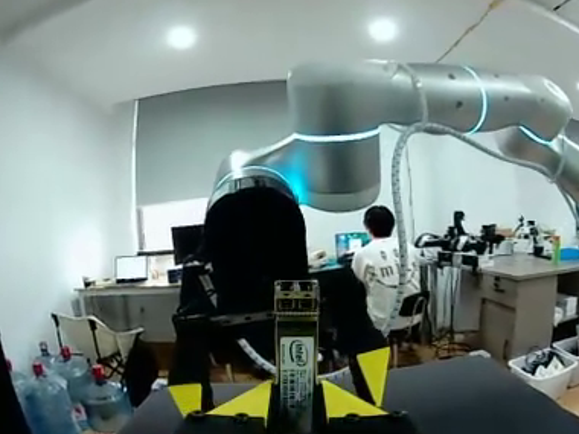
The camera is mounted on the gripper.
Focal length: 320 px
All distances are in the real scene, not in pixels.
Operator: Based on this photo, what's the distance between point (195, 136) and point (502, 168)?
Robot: 3.20 m.
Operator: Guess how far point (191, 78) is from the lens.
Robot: 2.77 m.
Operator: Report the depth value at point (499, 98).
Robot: 0.35 m.
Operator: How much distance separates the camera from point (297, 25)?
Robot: 2.09 m.
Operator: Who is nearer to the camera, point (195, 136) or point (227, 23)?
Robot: Point (227, 23).
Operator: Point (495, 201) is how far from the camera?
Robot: 2.86 m.
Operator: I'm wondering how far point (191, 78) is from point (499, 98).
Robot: 2.95 m.
